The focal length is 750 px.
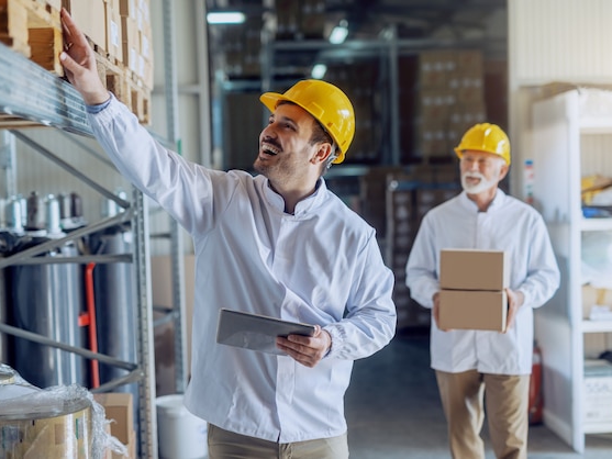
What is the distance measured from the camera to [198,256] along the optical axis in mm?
3001

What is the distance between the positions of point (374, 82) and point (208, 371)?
31.2 ft

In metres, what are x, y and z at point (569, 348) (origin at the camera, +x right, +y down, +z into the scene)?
(2.06, 0.93, 5.86)

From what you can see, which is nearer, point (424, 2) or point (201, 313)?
point (201, 313)

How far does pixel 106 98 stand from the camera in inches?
89.8

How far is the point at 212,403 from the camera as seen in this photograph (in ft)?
9.14

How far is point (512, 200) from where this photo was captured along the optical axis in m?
4.92

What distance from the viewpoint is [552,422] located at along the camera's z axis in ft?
20.6

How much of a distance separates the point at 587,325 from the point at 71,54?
15.3 ft

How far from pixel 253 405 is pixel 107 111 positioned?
118cm

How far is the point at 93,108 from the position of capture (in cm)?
226

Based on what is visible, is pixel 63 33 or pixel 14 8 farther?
pixel 63 33

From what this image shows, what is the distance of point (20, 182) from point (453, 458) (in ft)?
14.2

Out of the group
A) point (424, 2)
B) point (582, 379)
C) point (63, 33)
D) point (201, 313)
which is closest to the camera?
point (63, 33)

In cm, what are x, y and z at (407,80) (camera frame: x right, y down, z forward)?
(154, -227, 1145)

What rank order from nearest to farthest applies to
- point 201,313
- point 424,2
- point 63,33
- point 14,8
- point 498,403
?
point 14,8
point 63,33
point 201,313
point 498,403
point 424,2

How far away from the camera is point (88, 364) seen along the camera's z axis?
15.7 feet

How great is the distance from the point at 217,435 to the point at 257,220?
2.70 feet

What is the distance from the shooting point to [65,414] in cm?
239

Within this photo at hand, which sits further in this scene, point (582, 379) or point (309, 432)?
point (582, 379)

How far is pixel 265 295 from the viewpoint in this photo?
2842 millimetres

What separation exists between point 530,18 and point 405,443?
3780mm

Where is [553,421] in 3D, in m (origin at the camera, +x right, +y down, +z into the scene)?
(2.06, 1.60, 6.25)
